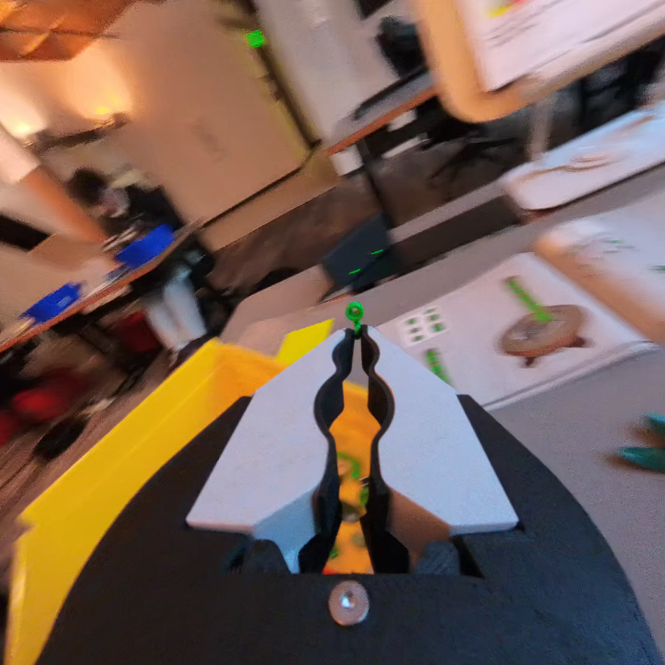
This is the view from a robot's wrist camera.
How far is the spot at pixel (340, 275) from where the picture was taken?
A. 116.8 centimeters
B. 25.1 centimeters
C. 54.2 centimeters
=> C
Length of the straight line joining the spot at pixel (573, 591) and the spot at pixel (40, 523)?
A. 23.3 centimeters
B. 14.1 centimeters
C. 38.5 centimeters
=> C
Has the spot at pixel (573, 591) got more than 10 centimeters of space between it and the camera?
A. Yes
B. No
=> B
Estimate, in the real 3D scene, the distance from the spot at pixel (302, 438) to the spot at pixel (340, 275).
A. 174.8 centimeters
B. 47.4 centimeters
C. 113.2 centimeters
D. 73.2 centimeters
=> B
